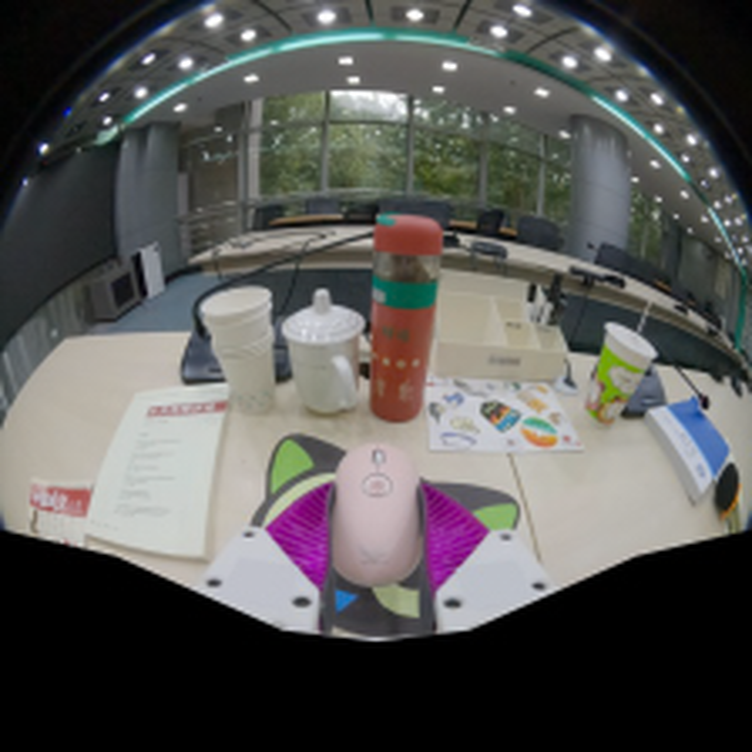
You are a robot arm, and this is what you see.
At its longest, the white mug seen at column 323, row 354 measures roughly 13 cm.
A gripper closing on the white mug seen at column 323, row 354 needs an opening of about 7 cm.
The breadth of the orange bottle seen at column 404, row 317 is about 6 cm.
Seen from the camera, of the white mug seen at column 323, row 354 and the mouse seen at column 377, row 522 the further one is the white mug.
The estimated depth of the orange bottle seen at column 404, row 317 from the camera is 27 cm.
